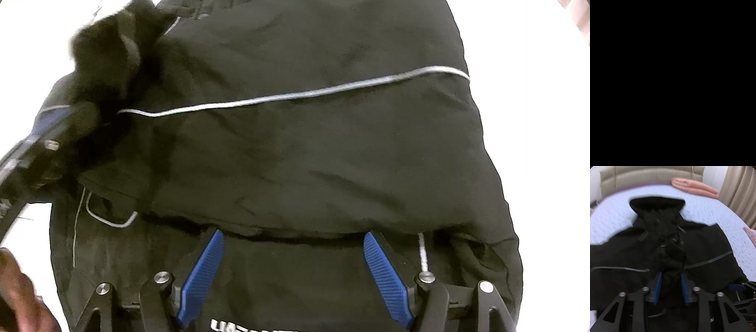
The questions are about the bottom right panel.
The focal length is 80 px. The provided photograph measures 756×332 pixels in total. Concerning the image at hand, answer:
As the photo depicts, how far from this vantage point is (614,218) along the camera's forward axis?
337 mm

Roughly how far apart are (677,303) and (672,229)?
22.7 centimetres

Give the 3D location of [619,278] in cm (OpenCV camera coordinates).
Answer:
(-13.6, 7.3, 15.7)

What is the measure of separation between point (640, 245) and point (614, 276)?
12.2cm

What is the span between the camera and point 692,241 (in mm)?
258

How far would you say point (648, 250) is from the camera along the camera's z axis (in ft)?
0.714

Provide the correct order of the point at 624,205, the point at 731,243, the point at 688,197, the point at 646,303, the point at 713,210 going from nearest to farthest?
the point at 646,303 < the point at 731,243 < the point at 624,205 < the point at 713,210 < the point at 688,197

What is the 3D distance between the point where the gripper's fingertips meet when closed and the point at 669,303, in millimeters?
82

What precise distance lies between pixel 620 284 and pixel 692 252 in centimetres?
21.9

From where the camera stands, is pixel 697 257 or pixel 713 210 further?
pixel 713 210

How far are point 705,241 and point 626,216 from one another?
406 millimetres

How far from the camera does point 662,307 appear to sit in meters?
0.136

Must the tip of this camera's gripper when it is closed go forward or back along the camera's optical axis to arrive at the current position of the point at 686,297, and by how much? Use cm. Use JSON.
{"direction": "back", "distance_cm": 6.2}

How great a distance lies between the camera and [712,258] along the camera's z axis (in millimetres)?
222

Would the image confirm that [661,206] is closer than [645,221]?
No

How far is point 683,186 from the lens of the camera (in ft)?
2.411

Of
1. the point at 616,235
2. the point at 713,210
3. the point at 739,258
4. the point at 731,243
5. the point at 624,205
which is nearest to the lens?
the point at 616,235

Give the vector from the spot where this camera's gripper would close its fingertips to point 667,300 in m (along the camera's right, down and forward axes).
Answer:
(-0.013, 0.073, 0.016)

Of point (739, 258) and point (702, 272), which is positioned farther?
point (739, 258)

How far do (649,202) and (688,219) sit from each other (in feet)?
0.697

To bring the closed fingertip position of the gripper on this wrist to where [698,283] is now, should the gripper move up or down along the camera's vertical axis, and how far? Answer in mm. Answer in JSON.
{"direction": "down", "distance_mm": 47}

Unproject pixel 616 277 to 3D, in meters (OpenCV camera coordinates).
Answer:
(-0.146, 0.073, 0.154)

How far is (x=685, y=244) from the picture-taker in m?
0.248

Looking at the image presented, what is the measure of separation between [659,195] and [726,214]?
25.64 inches

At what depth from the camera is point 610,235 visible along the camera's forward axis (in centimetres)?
25.8

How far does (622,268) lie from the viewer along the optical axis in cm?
17.2

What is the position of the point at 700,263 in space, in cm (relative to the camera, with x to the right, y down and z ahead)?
(8.0, 4.1, 21.5)
